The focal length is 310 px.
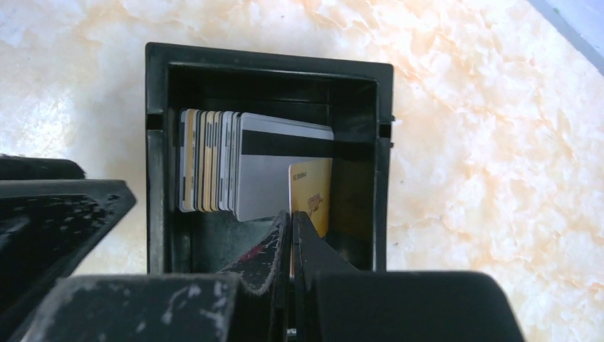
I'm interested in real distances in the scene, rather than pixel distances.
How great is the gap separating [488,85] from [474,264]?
0.525ft

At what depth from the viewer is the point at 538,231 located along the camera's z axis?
291 mm

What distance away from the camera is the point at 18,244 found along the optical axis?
9.0 cm

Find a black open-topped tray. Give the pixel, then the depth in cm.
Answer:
[160, 142], 13.8 cm

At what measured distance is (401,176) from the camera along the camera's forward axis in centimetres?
25.3

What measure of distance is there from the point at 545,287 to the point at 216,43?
370 mm

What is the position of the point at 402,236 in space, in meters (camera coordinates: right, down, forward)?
(0.083, 0.053, 0.257)

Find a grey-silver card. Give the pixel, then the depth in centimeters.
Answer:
(274, 171), 17.6 centimeters

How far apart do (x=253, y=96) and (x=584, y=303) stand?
386mm

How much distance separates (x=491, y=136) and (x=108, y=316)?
309mm

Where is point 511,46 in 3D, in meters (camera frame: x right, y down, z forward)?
(0.184, -0.111, 0.269)

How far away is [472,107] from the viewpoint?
26.4 cm

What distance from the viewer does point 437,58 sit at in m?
0.253

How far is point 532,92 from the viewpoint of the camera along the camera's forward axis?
0.912 feet

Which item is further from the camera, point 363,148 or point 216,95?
point 216,95

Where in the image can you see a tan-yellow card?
(310, 192)

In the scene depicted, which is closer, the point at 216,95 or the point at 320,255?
the point at 320,255

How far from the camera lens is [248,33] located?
217 millimetres

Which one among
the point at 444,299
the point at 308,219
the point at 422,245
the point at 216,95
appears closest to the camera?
the point at 444,299

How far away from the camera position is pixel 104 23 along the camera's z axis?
195 millimetres
